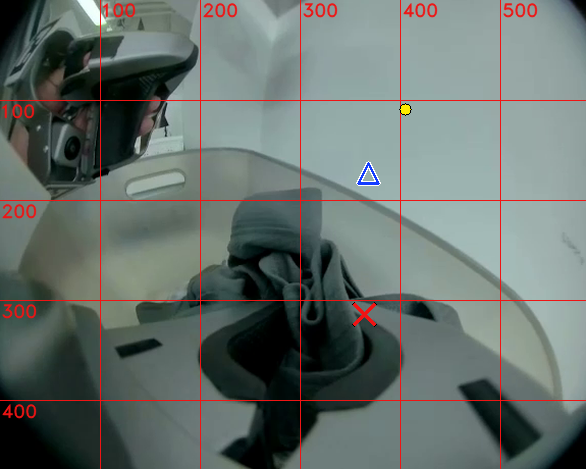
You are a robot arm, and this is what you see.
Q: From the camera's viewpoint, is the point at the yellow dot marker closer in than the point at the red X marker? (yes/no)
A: No
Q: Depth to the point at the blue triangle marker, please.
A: The camera is separated from the point at the blue triangle marker by 0.195 m.
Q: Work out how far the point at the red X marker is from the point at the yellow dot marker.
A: Measured point to point, the point at the red X marker and the point at the yellow dot marker are 0.223 m apart.
